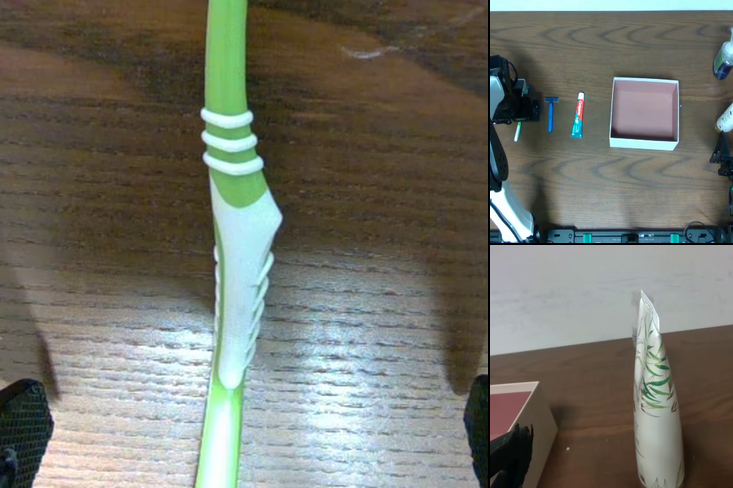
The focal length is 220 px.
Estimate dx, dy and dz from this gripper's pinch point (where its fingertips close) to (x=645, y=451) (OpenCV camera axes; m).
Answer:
(0.019, 0.041, 0.096)

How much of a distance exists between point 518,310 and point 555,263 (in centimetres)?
15.3

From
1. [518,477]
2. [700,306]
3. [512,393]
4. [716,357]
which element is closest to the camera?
[518,477]

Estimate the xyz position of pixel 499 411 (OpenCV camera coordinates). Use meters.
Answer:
(-0.156, 0.063, 0.327)

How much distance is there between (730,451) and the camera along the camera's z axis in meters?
0.260

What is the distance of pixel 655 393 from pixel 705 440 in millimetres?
170

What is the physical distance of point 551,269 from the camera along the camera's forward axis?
1.708 ft

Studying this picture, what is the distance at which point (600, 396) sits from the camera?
0.404m

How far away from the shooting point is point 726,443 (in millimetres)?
270

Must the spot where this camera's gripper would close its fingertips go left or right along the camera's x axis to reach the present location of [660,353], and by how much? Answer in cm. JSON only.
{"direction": "right", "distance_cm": 2.3}

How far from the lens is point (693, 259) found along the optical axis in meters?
0.493

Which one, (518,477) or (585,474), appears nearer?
(518,477)

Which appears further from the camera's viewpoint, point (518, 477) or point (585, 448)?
point (585, 448)

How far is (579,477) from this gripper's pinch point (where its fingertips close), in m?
0.212

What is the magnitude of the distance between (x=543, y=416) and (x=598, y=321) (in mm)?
338

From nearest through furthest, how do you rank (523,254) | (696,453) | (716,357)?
(696,453)
(716,357)
(523,254)

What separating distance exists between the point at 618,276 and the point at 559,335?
0.712 feet

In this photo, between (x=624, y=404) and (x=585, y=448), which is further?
(x=624, y=404)

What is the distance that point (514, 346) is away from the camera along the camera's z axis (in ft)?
2.057

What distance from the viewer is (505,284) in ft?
1.783

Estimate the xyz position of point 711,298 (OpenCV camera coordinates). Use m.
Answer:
(0.260, -0.176, 0.538)

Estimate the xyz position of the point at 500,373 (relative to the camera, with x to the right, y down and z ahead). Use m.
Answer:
(-0.258, 0.015, 0.549)

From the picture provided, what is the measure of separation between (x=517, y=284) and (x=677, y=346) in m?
0.409

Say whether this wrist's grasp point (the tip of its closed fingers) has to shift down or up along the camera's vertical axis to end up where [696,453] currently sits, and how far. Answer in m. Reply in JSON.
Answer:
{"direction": "down", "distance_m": 0.076}

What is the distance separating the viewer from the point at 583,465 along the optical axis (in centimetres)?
28.7

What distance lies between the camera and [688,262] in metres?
0.497

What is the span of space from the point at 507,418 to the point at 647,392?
24.8cm
